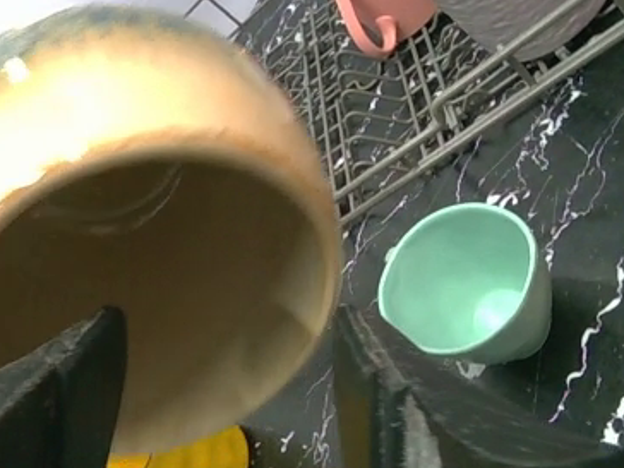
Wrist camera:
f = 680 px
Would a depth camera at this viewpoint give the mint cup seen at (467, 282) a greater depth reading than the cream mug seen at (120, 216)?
yes
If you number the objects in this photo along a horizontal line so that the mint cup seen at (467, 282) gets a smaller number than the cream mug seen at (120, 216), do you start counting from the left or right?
right
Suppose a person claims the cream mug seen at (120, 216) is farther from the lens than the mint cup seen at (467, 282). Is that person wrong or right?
wrong
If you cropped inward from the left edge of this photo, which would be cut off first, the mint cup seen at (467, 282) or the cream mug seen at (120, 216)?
the cream mug
